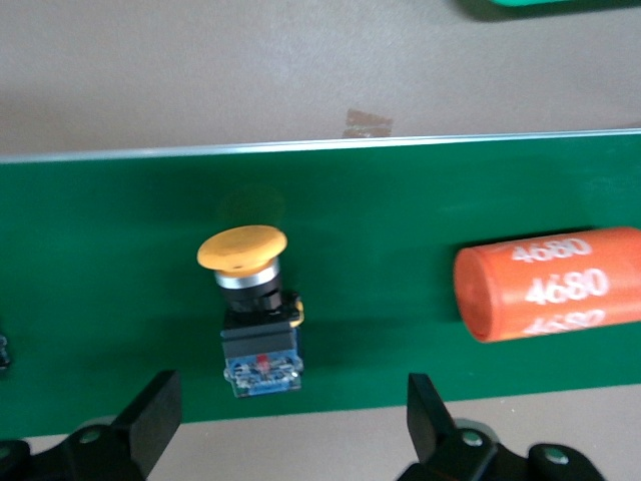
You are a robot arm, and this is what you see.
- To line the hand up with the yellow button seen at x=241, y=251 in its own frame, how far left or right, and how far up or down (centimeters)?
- Shift 2 centimeters to the left and 5 centimeters up.
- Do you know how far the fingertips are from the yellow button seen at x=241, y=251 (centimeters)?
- The yellow button seen at x=241, y=251 is 6 centimeters away.
